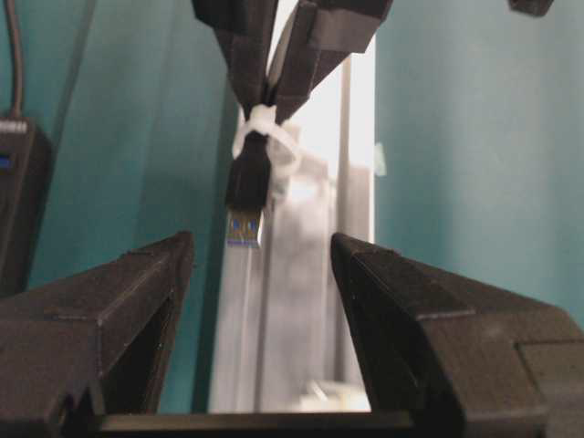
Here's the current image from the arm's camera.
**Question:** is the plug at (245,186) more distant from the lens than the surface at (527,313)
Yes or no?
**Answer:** yes

